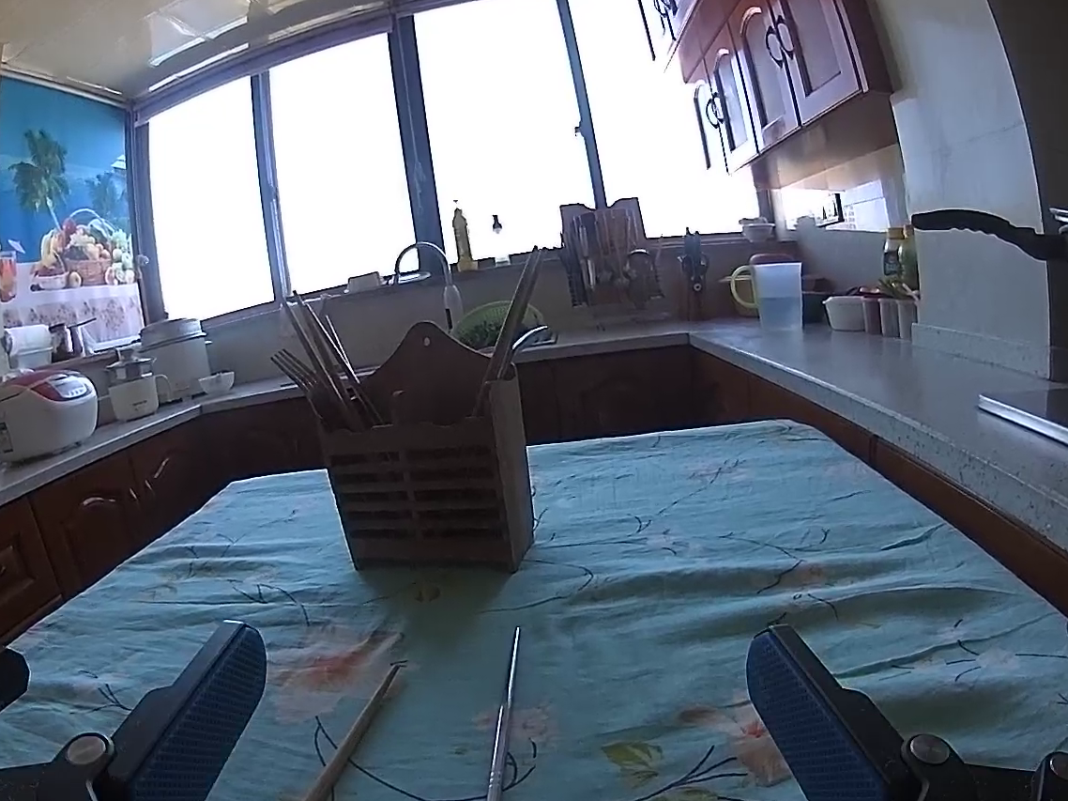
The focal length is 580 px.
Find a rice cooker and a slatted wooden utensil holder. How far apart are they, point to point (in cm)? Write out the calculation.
Rice cooker: at (39, 413), depth ≈ 99.5 cm
Slatted wooden utensil holder: at (435, 485), depth ≈ 39.6 cm
Offset across the image ≈ 100.6 cm
Depth offset = 99.5 − 39.6 = 59.9 cm
Total distance = √(offset across the image² + depth offset²) = √(100.6² + 59.9²) = 117.1 cm
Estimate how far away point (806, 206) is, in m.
1.517
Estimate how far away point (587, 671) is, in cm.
27.5
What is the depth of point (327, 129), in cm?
186.1
